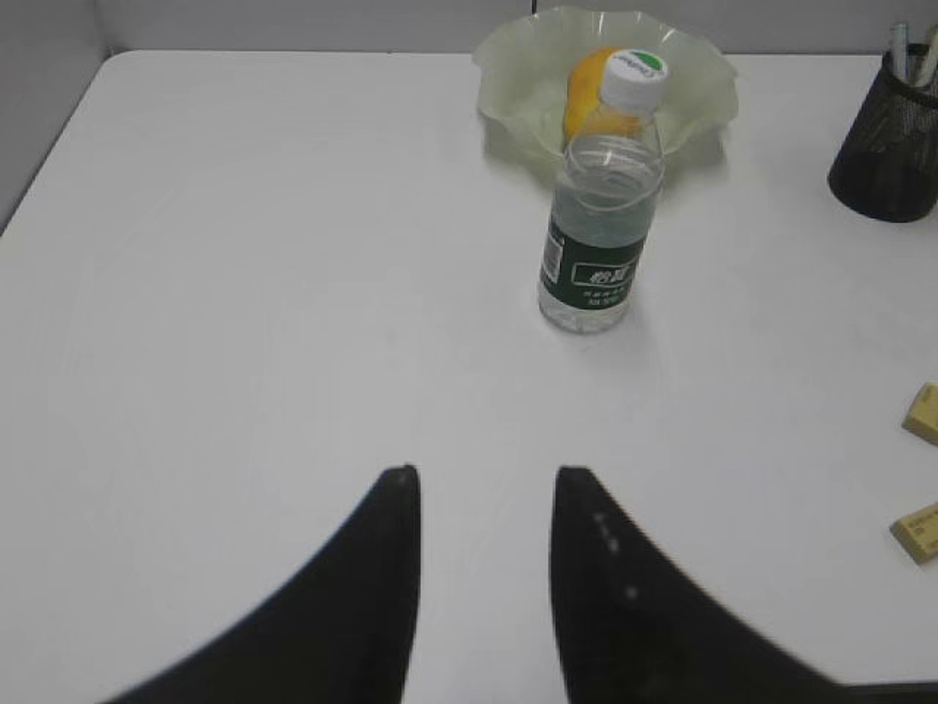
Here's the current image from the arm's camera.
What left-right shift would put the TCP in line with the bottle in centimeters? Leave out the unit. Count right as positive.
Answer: 6.7
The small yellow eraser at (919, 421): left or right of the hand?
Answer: right
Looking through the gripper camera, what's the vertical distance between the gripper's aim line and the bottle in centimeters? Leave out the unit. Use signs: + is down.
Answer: -0.7
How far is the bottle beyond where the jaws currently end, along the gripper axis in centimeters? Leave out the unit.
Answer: 27.7
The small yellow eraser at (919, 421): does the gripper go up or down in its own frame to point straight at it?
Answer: down
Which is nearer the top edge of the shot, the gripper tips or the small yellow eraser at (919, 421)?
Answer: the small yellow eraser at (919, 421)
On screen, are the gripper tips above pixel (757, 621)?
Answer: yes
